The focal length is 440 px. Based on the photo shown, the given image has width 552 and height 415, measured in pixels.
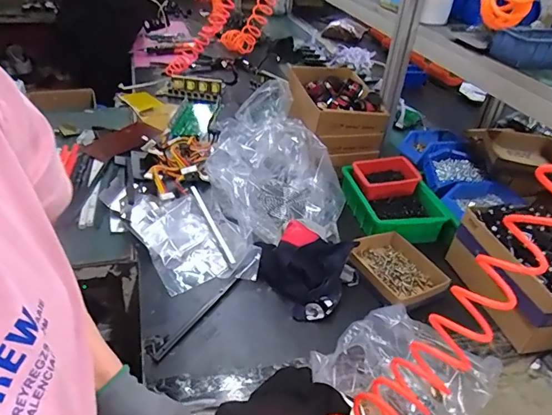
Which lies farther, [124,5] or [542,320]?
[124,5]

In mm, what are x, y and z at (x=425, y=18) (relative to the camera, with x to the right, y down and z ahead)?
(345, -436, 1011)

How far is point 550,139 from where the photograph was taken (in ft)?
3.408

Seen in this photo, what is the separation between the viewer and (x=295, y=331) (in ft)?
2.453

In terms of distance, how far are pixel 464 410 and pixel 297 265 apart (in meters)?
0.342

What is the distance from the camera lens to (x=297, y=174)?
42.05 inches

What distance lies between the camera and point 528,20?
36.27 inches

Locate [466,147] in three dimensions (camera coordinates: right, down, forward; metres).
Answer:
(0.462, -0.146, 1.062)

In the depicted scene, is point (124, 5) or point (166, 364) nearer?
point (166, 364)

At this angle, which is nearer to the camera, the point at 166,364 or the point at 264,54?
the point at 166,364

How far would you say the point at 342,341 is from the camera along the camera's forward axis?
26.97 inches

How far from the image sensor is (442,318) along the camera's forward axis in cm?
56.4

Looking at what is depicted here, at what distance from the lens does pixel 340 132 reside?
41.68 inches

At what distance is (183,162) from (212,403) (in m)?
0.620

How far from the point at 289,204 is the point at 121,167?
16.99 inches

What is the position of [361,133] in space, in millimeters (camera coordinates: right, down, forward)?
(212, -183, 1092)

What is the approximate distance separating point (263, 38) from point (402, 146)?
1.170 meters

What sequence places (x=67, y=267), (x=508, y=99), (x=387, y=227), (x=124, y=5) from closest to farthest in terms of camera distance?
(x=67, y=267) → (x=508, y=99) → (x=387, y=227) → (x=124, y=5)

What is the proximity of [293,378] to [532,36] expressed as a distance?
682mm

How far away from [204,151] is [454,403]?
0.778 m

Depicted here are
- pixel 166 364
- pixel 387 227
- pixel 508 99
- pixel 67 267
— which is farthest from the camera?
pixel 387 227

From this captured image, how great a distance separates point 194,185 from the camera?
1050 millimetres

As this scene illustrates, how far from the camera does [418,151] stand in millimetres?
1114
